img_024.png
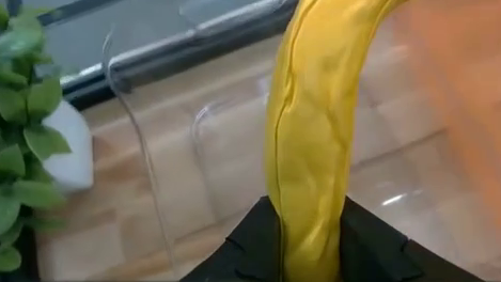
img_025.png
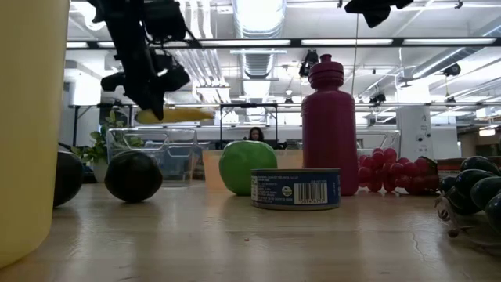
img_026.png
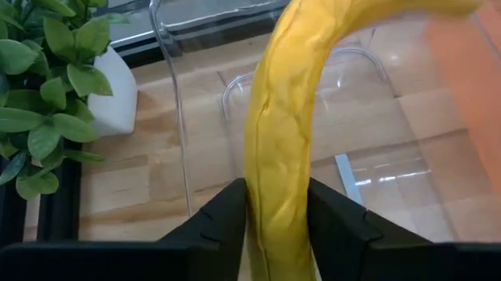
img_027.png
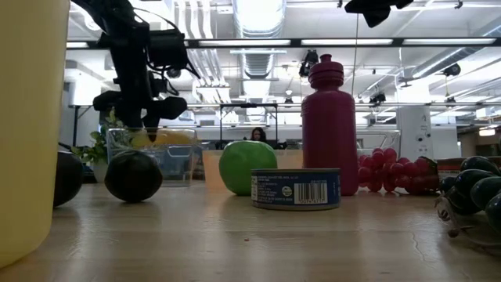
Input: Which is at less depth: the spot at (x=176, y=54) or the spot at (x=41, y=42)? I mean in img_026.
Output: Closer: the spot at (x=41, y=42)
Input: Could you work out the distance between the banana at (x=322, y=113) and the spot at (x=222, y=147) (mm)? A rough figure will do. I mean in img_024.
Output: Estimated: 199mm.
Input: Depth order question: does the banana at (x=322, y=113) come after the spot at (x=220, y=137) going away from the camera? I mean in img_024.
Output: no
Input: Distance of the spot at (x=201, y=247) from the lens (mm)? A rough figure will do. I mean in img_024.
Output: Estimated at 256mm.
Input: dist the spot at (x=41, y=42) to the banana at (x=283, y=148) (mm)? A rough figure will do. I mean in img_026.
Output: 137mm or so.
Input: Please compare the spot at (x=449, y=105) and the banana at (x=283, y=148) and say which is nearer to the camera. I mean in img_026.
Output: That would be the banana at (x=283, y=148).
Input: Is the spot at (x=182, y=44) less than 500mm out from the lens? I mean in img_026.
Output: yes
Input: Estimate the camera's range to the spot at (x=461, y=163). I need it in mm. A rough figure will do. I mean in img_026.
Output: 189mm from the camera.
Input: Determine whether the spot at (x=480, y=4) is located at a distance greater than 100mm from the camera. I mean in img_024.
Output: yes
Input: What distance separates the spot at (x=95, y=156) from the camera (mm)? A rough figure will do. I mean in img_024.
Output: I'd estimate 297mm.
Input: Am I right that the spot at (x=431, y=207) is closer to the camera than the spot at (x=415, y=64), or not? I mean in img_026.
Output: yes
